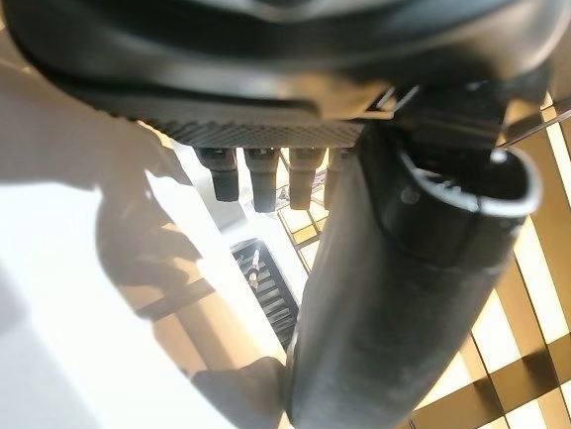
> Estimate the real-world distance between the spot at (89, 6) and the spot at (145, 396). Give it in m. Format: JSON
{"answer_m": 0.067}
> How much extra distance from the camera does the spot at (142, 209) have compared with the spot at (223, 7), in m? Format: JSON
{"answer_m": 0.049}
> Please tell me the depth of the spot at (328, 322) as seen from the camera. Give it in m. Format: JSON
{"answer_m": 0.066}
